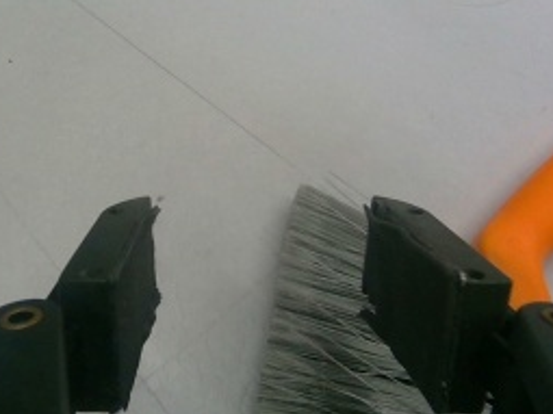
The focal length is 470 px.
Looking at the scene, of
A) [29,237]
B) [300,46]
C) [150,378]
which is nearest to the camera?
[150,378]

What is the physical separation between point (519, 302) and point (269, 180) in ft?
0.30

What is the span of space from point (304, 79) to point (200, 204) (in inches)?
3.19

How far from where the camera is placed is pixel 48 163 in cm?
18.3

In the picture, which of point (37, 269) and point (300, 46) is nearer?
point (37, 269)

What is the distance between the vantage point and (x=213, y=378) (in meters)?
0.14

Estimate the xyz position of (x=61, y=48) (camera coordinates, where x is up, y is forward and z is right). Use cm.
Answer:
(7.9, 22.4, -10.7)

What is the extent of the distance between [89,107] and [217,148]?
0.06 metres

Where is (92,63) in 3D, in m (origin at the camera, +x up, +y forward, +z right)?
(0.069, 0.218, -0.089)

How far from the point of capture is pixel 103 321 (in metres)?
0.07

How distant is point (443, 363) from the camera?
77 millimetres

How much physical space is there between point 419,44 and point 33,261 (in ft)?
0.64

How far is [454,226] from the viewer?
0.17 metres

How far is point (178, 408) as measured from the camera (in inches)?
5.30

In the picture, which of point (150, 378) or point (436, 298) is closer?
point (436, 298)

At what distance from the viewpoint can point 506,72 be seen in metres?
0.22

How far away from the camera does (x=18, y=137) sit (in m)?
0.19

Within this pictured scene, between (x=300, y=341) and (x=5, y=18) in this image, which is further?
(x=5, y=18)

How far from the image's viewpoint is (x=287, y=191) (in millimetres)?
180

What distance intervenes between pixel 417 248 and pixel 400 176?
0.11m

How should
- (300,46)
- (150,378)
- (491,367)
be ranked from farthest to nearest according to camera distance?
(300,46), (150,378), (491,367)

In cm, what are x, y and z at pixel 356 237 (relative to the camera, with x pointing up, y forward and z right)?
(-1.1, 17.0, 2.7)
